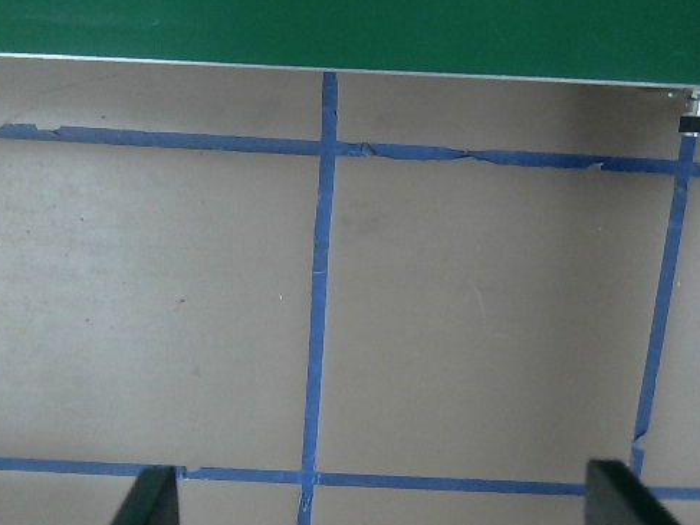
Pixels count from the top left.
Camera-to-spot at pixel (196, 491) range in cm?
49.4 cm
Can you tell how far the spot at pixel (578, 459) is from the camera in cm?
50.1 cm
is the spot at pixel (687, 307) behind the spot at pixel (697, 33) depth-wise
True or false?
true
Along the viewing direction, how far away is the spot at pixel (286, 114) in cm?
43.3 cm
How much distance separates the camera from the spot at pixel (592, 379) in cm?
48.6 cm
